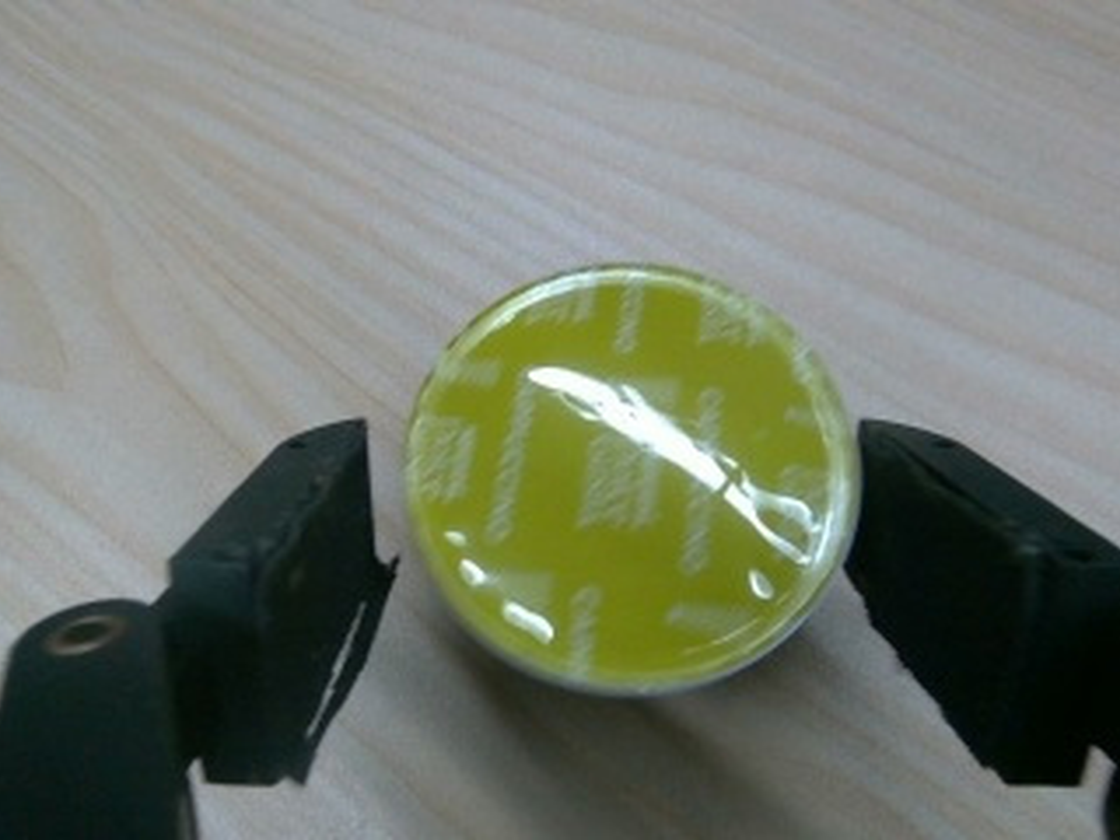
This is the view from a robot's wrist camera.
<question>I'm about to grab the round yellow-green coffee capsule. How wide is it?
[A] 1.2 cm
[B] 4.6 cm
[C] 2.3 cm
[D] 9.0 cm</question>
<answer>[B] 4.6 cm</answer>
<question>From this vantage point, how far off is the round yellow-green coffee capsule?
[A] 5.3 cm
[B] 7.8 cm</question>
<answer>[B] 7.8 cm</answer>
